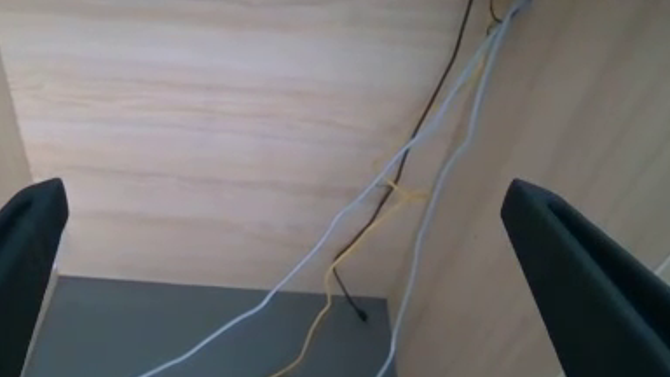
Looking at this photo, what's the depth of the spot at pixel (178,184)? about 1086 mm
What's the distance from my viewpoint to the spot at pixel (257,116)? about 1000 mm
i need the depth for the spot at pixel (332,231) about 1195 mm
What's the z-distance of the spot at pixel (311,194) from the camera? about 1127 mm
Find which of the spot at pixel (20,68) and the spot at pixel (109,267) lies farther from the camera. the spot at pixel (109,267)
